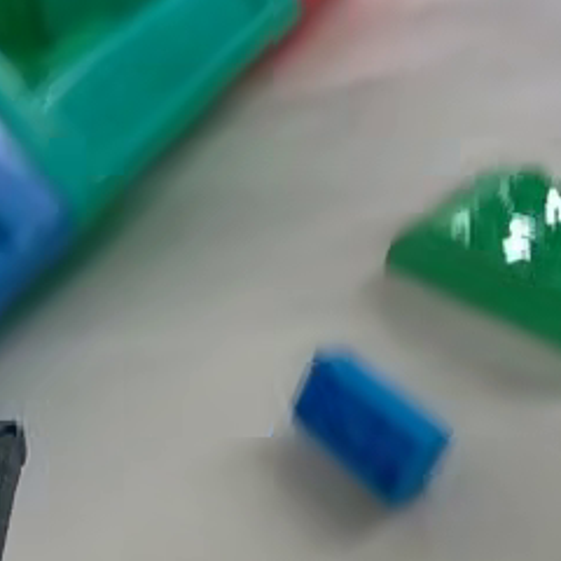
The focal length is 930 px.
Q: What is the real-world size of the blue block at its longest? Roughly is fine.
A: Around 32 millimeters long.
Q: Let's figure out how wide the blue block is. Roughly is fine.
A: Around 18 millimeters, I'd say.
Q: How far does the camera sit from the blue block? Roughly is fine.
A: Somewhere near 174 millimeters.
